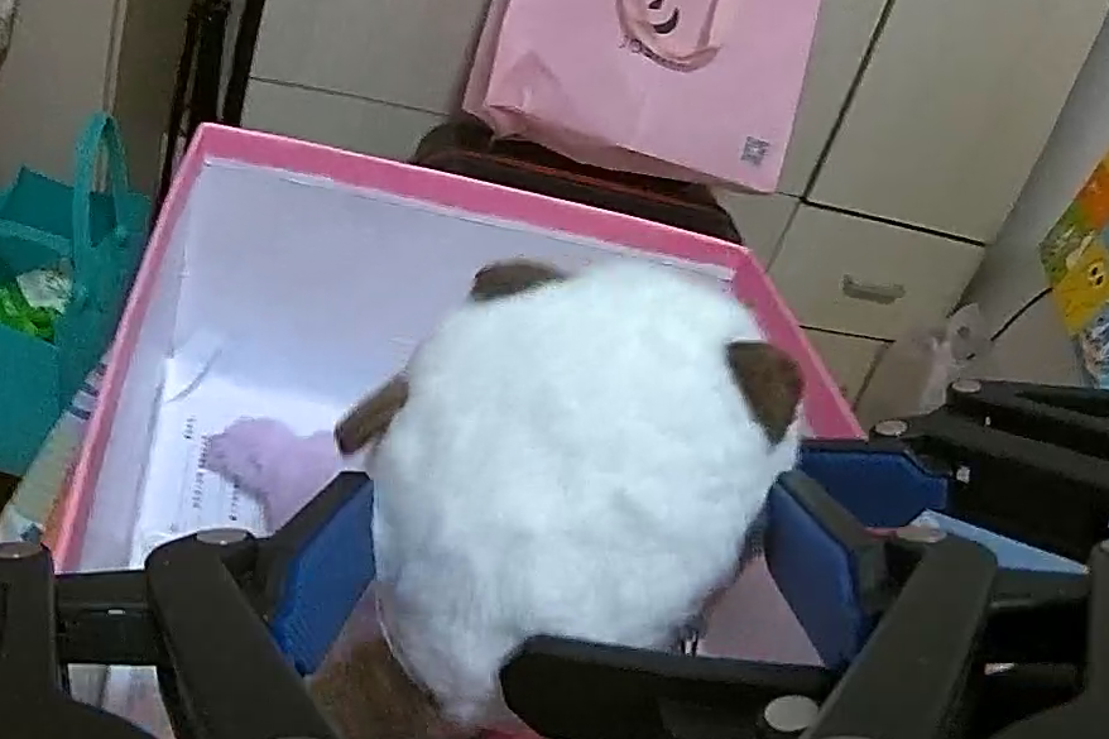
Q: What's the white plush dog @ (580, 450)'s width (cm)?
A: 7.8 cm
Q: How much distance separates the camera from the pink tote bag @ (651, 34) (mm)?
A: 903 mm
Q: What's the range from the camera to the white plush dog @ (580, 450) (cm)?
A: 13.3 cm
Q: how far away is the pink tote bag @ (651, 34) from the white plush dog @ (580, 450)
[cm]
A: 81.5 cm
